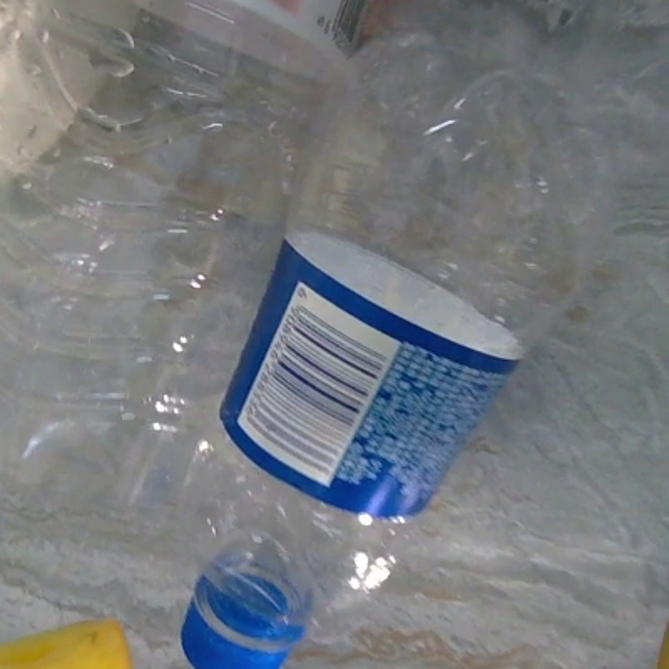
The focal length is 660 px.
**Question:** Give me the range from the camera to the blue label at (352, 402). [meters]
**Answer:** About 0.128 m from the camera.

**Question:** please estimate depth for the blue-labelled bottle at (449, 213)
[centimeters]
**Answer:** It's about 16.9 cm away.

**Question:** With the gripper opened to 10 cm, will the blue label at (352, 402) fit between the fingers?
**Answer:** yep

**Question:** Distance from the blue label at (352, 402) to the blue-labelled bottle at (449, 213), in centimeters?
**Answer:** Approximately 6.8 cm.

